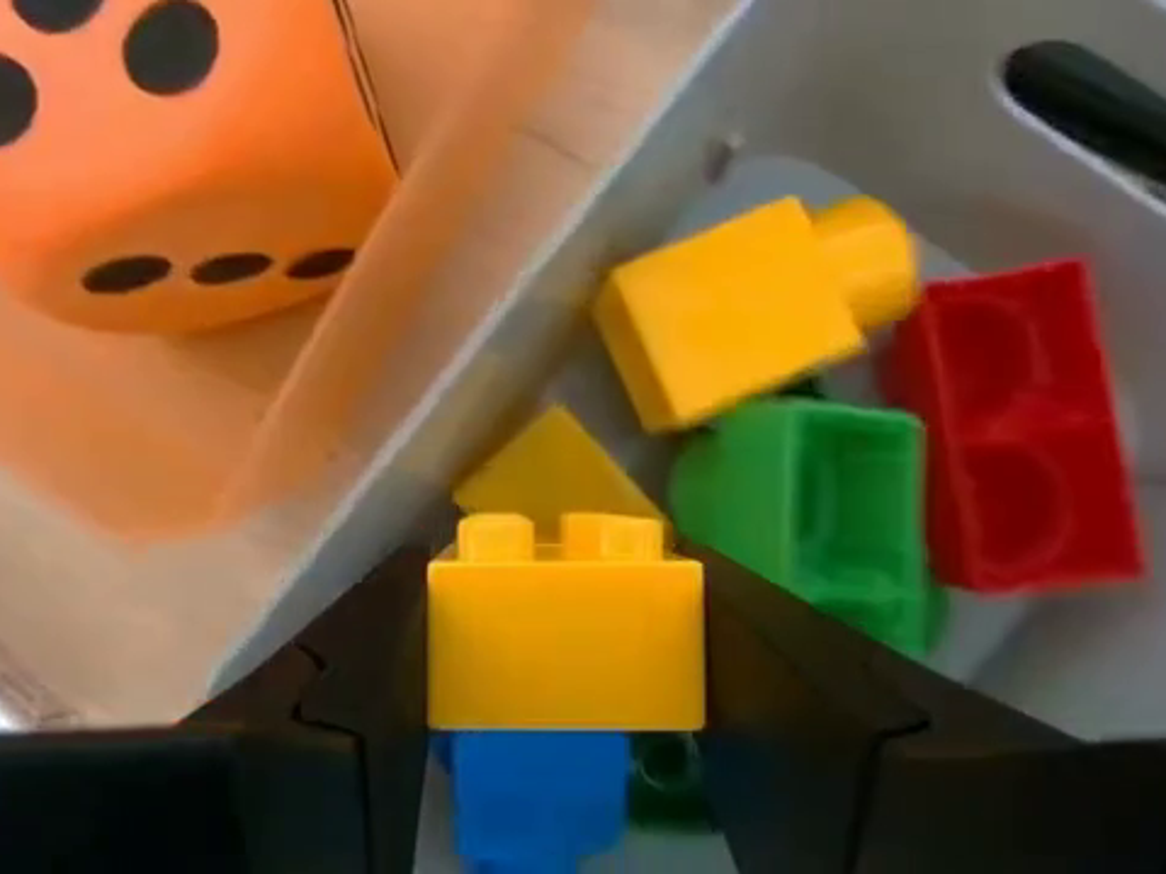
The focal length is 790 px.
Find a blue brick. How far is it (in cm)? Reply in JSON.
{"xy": [535, 778], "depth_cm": 13.3}
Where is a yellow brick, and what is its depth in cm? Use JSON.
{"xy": [567, 630], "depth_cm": 9.0}
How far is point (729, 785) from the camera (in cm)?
8.4
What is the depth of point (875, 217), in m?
0.145
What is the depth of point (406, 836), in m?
0.075
